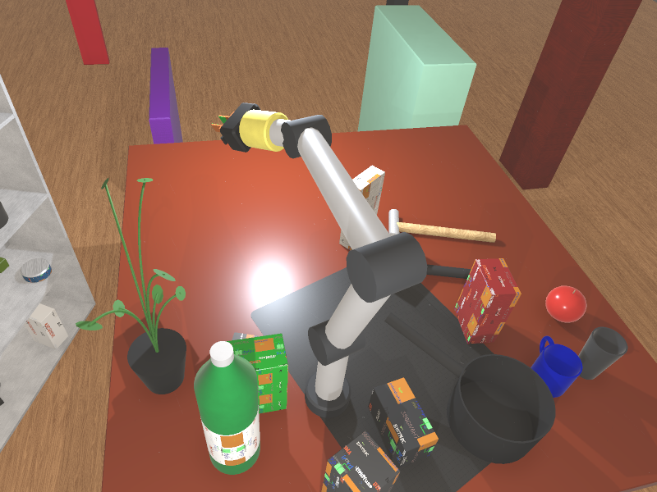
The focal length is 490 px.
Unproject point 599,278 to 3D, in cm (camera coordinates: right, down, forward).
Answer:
(122.7, 14.7, 220.6)

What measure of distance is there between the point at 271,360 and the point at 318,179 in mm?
309

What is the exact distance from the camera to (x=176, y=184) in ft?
4.43

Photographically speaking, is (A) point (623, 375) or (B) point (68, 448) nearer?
(A) point (623, 375)

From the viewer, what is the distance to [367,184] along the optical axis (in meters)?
1.10

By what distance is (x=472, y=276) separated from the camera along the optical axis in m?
1.01

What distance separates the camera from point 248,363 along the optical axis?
697 millimetres

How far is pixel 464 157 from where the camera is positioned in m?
1.56

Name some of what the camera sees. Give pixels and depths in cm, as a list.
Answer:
- cup (598,357): 94.9 cm
- bottle (229,409): 66.0 cm
- box (486,300): 95.3 cm
- hammer (436,230): 126.7 cm

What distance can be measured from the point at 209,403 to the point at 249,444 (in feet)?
0.51

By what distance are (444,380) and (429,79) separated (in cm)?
119.0

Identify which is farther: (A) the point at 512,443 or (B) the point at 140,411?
(B) the point at 140,411

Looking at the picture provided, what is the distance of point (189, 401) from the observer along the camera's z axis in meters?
0.91

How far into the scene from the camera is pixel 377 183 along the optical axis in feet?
3.73

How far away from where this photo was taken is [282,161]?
57.79 inches

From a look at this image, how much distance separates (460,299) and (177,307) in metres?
0.62

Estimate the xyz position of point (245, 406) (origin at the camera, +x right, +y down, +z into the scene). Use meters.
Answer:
(-0.115, 0.223, 0.677)
